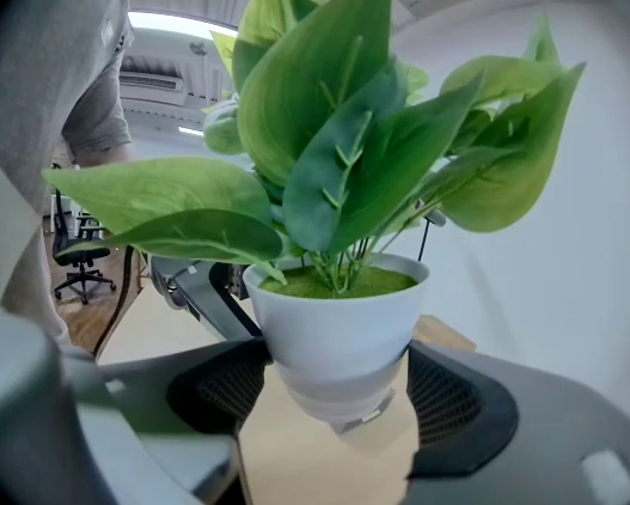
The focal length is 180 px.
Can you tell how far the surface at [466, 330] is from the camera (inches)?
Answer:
18.8in
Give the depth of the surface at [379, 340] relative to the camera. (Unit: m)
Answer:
0.060m
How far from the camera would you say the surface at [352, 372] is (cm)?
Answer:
6.3cm
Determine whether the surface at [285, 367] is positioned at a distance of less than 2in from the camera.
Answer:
no
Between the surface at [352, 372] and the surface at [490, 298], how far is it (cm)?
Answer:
67.9cm
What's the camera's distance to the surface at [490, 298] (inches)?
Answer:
16.8in
